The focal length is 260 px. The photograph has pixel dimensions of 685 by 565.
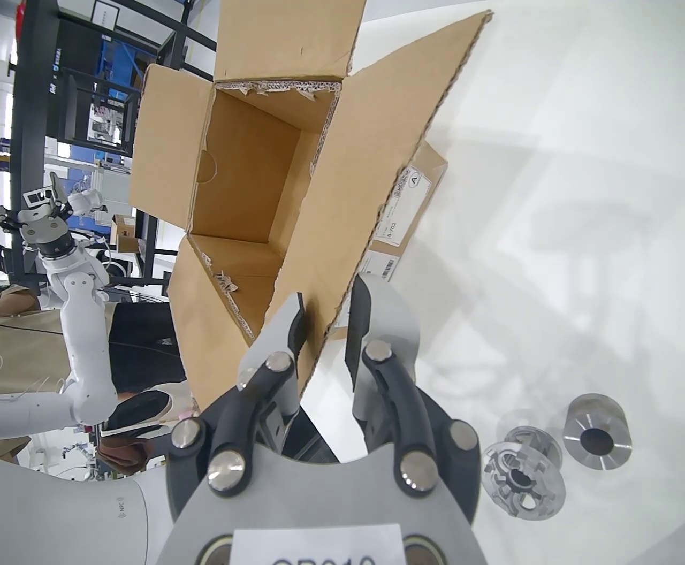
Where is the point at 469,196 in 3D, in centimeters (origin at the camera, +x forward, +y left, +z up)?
(26.1, -14.2, 9.0)

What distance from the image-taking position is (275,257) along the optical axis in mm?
492

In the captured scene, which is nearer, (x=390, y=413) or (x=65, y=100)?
(x=390, y=413)

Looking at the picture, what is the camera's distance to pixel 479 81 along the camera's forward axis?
251 mm

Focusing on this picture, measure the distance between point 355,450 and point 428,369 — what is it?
181mm

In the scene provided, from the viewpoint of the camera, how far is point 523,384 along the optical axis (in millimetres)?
227

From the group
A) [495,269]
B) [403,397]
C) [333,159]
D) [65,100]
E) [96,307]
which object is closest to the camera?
[403,397]

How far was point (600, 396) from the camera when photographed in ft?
0.61

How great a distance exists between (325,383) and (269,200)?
346mm

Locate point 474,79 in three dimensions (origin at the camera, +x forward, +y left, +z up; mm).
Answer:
(254, -150, 214)

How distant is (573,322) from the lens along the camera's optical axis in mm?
201

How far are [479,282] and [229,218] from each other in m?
0.41

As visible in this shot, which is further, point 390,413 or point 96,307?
point 96,307

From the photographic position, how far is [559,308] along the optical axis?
8.19 inches

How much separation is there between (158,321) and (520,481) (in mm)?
1096

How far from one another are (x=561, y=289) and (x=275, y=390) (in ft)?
0.81

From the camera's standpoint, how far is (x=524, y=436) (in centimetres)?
21.9

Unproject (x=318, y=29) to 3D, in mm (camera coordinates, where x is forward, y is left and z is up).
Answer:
(182, 9, 192)

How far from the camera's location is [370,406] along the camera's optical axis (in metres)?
0.09

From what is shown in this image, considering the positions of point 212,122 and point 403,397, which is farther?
point 212,122

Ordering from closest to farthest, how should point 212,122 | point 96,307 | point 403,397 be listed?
point 403,397
point 212,122
point 96,307

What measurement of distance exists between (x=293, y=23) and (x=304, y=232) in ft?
0.61

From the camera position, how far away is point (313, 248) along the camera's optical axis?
17.4 centimetres
